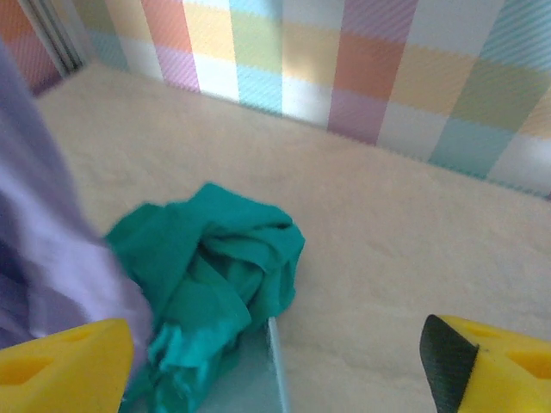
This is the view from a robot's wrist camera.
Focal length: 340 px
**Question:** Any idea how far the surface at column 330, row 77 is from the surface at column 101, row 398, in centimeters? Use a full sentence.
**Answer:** The straight-line distance between the surface at column 330, row 77 and the surface at column 101, row 398 is 51.8 centimeters.

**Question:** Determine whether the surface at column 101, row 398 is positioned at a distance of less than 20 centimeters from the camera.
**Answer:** Yes.

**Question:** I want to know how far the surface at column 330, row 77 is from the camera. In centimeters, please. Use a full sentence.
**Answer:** Measured from the camera, the surface at column 330, row 77 is 51.6 centimeters away.

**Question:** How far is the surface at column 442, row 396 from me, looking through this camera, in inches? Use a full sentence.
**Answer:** From the lens, the surface at column 442, row 396 is about 3.3 inches away.

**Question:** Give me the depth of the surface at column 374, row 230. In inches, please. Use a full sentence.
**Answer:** The surface at column 374, row 230 appears at a camera distance of 18.1 inches.

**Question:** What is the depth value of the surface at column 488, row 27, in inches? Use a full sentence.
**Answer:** The surface at column 488, row 27 sits 15.1 inches from the camera.

